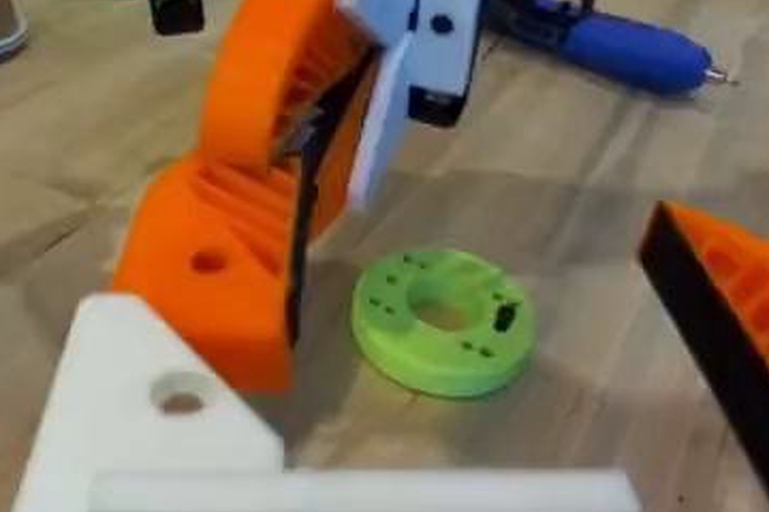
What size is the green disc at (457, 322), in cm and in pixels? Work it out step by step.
Real span ≈ 8.7 cm
Edges: (353, 322), (532, 322)
Span in pixels = 532 - 353 = 179 px
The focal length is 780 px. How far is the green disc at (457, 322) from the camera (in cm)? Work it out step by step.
Depth = focal length × real span / span in pixels = 780 × 8.7 / 179 = 37.9 cm
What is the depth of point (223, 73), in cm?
18.6
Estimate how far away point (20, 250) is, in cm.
42.5
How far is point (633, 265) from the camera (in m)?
0.442
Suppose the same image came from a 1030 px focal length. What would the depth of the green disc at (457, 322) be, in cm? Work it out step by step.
Depth = focal length × real span / span in pixels = 1030 × 8.7 / 179 = 50.1 cm
